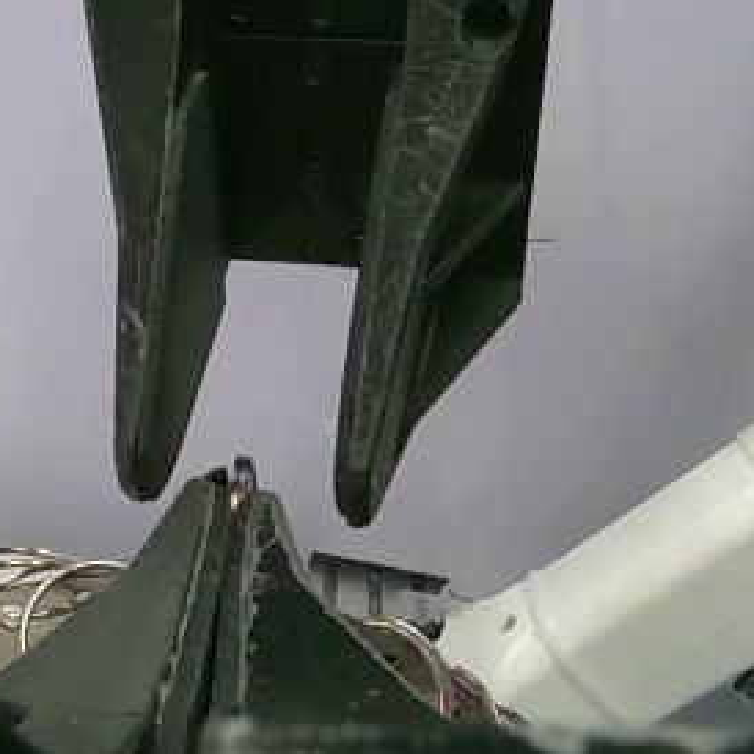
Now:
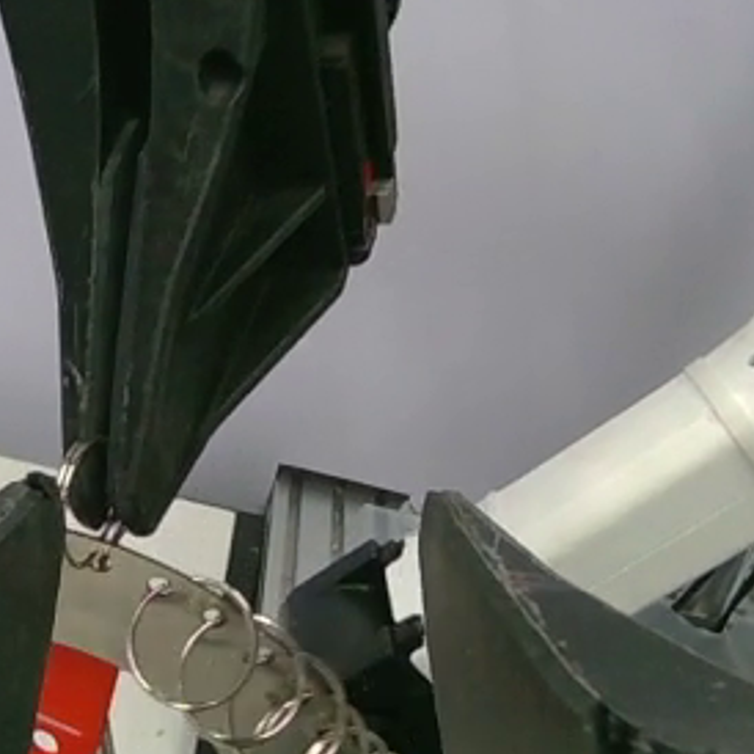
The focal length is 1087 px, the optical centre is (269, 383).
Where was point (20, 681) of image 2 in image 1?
on the gripper
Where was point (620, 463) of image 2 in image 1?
[661, 527]
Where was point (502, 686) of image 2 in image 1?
on the gripper
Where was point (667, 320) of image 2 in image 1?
[704, 384]
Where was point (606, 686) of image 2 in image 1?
on the gripper
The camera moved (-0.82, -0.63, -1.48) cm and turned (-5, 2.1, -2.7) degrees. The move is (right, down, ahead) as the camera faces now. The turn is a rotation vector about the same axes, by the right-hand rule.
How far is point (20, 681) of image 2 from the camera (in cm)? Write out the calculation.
Match in image 1: it moves with the camera, so can't triangulate
Depth by eye ≈ 13.0 cm
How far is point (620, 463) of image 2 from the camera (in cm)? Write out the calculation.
Match in image 1: (661, 527)
Lens distortion: small
With the camera's turn undone = (661, 527) rotated by (5, -2.1, 2.7) degrees = (609, 447)
Disparity in y = 447 - 463 = -16 px
Pixels from centre = 447 - 383 = 64 px
Depth = (focal length × move down - pixels from centre × move ahead) / disparity = (1087 × (-0.63) - 64 × (-1.48)) / (-16) = (-684.81 - (-94.72)) / (-16) = -590.09 / (-16) = 36.9 cm
